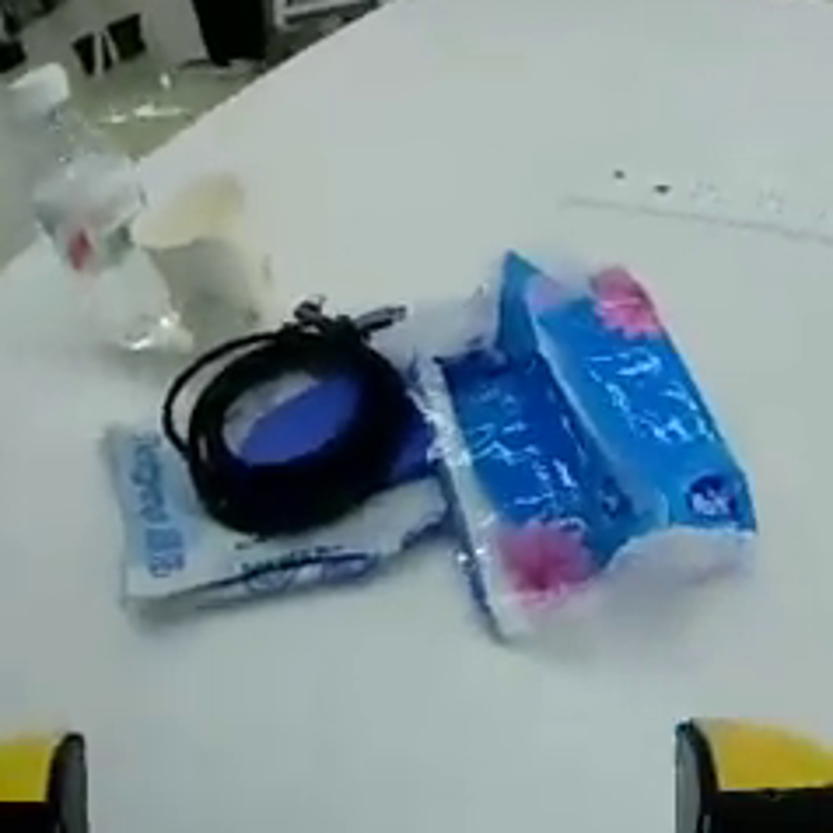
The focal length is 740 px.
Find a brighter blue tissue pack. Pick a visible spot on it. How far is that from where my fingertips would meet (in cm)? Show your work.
Where the fingertips would meet: at (436, 728), depth: about 12.8 cm
Brighter blue tissue pack: at (586, 463), depth: about 23.9 cm
Forward = object depth - fingertip depth = 23.9 - 12.8 = 11.1 cm
Right of the fingertips: about 5.9 cm
Down from the fingertips: about -4.3 cm
Straight-line distance = sqrt(forward^2 + right^2 + down^2) = sqrt(11.1^2 + 5.9^2 + (-4.3)^2) = 13.3 cm
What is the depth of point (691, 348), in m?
0.322
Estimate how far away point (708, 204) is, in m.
0.403
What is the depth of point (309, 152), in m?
0.585
